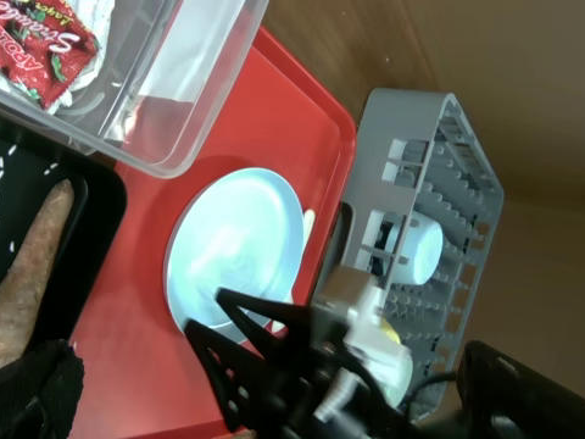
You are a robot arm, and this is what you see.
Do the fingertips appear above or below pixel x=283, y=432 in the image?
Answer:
Above
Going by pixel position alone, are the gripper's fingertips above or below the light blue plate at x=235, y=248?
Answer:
Below
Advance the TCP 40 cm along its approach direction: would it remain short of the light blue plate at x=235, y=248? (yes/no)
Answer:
No
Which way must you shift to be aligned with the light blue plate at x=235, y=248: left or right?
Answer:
Left
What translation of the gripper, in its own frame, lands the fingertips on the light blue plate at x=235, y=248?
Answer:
3.5 cm left; 13.2 cm down; 28.1 cm forward
